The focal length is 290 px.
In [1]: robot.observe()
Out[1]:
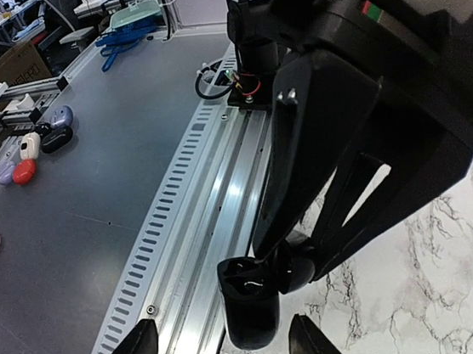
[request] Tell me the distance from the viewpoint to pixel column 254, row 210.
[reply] 0.320 metres.
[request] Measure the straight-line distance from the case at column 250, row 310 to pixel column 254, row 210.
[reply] 0.223 metres.
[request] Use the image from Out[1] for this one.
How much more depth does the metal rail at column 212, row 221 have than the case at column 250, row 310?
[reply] 0.223 metres.
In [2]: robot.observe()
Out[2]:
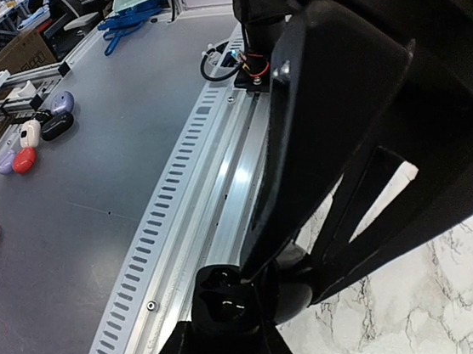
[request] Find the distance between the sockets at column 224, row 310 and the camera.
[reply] 0.086 metres.
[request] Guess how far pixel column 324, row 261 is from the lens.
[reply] 0.095 metres.
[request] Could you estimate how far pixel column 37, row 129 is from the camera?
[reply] 0.425 metres.
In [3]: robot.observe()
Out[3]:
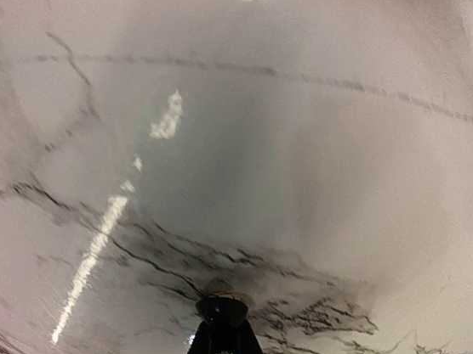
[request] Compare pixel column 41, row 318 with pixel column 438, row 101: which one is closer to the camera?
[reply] Pixel column 438, row 101.
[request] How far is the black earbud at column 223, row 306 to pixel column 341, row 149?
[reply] 0.056 metres.
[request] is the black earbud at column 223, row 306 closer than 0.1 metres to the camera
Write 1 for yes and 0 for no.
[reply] 1
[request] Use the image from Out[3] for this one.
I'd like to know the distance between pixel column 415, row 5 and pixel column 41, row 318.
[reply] 0.160 metres.
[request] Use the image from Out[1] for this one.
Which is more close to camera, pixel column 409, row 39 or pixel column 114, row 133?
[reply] Pixel column 409, row 39.
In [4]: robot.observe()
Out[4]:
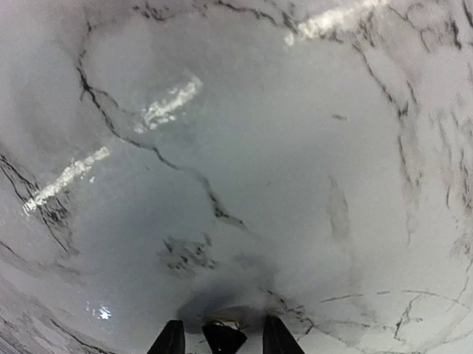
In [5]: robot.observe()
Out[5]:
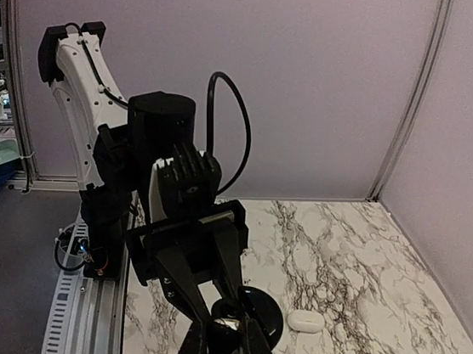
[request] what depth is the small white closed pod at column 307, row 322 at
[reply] 0.453 metres.
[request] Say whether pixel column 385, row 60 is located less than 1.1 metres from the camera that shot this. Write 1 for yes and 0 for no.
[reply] 1
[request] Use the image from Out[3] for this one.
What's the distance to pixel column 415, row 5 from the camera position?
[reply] 0.049 metres.
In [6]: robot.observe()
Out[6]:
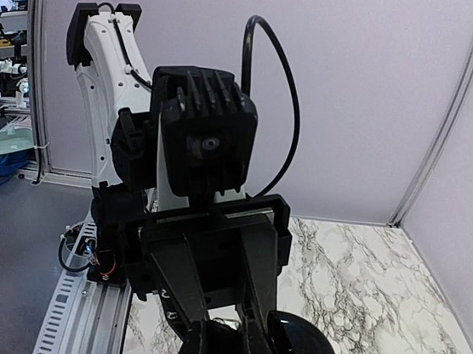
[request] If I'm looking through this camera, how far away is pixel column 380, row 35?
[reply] 0.554 metres.
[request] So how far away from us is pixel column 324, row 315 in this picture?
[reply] 0.474 metres.
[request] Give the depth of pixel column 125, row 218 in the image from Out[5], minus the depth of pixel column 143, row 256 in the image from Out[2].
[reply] 0.286 metres.
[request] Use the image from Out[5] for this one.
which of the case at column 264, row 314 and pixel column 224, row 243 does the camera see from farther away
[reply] Pixel column 224, row 243.
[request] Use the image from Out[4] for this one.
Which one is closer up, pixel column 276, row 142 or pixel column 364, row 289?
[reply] Pixel column 276, row 142.
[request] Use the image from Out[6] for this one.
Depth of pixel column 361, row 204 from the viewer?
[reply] 0.804 metres.
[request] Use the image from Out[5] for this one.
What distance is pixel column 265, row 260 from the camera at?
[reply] 0.577 metres.
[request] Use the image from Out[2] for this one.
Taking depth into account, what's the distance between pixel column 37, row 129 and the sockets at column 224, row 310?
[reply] 0.497 metres.
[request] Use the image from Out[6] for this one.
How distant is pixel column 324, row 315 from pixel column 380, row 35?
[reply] 0.597 metres.
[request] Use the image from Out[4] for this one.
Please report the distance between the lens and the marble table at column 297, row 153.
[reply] 0.064 metres.
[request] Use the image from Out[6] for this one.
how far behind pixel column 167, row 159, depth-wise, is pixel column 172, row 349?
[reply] 0.254 metres.
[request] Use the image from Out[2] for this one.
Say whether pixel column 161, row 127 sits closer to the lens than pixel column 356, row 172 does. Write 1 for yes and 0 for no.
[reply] 0
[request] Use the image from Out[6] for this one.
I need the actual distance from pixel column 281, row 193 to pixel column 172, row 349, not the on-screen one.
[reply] 0.483 metres.
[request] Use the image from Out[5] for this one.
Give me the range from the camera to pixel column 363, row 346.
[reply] 0.431 metres.
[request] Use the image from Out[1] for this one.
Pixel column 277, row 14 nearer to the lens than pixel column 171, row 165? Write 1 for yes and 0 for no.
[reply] 1
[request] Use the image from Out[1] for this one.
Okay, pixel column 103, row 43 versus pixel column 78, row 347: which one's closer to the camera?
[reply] Pixel column 78, row 347.
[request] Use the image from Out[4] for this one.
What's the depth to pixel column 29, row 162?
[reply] 0.065 metres.
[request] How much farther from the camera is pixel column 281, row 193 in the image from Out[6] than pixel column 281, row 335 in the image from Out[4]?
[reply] 0.673 metres.
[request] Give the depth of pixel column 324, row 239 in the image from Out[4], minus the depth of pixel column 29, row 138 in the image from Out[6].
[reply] -0.597 metres.
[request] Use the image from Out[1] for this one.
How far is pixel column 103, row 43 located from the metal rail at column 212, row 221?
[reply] 0.585 metres.
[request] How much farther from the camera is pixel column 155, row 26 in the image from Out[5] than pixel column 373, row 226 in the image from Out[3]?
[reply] 0.458 metres.
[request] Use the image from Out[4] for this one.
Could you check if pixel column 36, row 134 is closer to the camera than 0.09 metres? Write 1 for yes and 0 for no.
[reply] 1
